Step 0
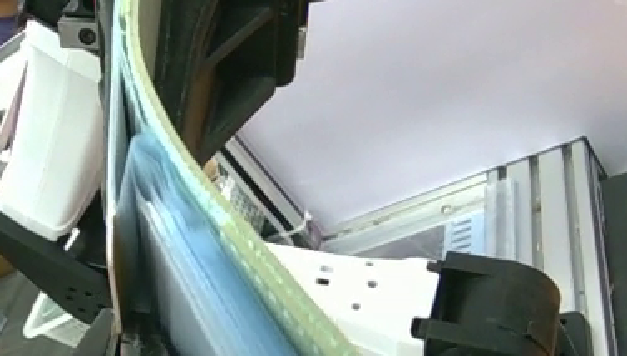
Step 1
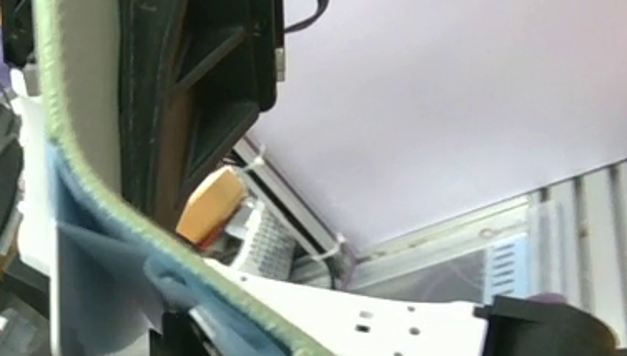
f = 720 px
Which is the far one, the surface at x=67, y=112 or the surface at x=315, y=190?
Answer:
surface at x=315, y=190
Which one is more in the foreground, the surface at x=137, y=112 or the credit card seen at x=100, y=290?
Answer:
credit card seen at x=100, y=290
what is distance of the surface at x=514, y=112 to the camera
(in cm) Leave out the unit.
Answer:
68.5
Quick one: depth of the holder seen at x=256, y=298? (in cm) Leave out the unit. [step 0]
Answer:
9.2
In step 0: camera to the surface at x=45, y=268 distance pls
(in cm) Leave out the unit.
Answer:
45.4
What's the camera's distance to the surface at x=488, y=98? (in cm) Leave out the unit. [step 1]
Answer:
68.1
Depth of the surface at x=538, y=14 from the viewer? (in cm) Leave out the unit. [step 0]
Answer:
65.5
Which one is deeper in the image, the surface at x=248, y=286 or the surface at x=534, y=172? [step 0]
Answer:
surface at x=534, y=172
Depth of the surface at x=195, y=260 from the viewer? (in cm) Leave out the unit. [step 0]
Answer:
10.0
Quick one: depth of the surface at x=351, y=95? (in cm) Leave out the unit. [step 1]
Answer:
69.9
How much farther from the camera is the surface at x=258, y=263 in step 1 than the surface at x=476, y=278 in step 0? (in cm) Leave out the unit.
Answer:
35.0
